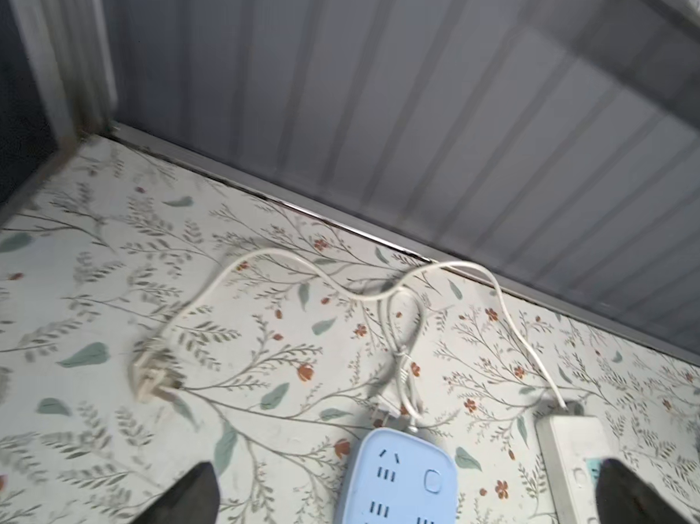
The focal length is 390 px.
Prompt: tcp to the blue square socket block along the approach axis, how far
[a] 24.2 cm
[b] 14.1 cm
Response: [b]

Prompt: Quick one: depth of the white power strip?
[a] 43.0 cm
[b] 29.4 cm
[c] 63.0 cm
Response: [a]

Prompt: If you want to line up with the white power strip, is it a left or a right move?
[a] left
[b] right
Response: [b]

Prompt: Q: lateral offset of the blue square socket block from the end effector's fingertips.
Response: 0.6 cm left.

